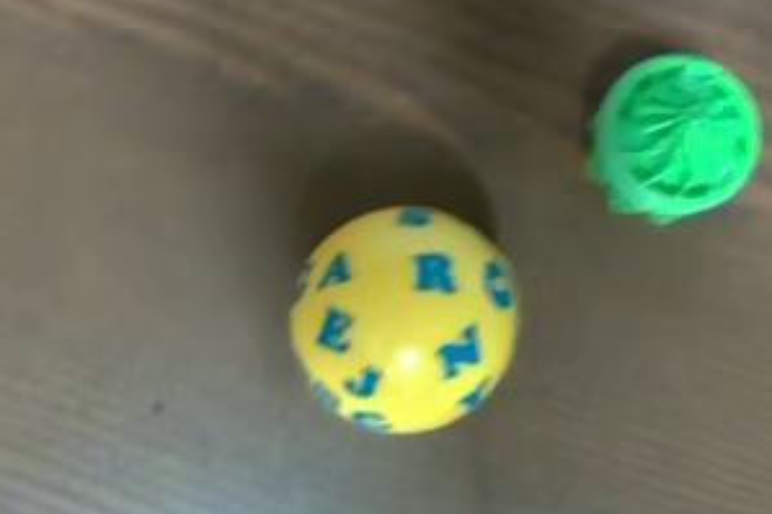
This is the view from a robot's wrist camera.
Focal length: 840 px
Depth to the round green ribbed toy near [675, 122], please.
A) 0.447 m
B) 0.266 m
B)

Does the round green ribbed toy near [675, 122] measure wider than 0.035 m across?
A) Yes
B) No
A)

